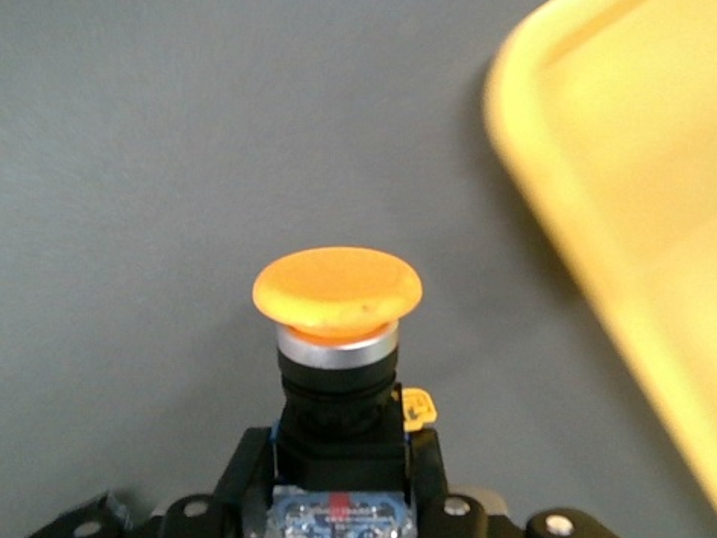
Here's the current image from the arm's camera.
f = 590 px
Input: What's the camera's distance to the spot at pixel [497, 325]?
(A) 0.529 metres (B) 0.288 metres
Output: (B) 0.288 metres
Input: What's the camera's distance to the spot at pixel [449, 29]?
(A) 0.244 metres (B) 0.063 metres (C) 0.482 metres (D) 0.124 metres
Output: (A) 0.244 metres
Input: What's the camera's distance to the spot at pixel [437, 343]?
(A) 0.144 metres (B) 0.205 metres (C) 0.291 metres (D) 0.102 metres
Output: (C) 0.291 metres
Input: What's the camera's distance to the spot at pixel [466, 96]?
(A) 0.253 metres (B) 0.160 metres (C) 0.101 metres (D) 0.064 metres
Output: (A) 0.253 metres
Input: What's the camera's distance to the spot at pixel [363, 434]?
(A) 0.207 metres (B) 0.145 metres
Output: (B) 0.145 metres
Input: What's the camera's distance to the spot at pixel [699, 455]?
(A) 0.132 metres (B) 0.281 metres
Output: (B) 0.281 metres
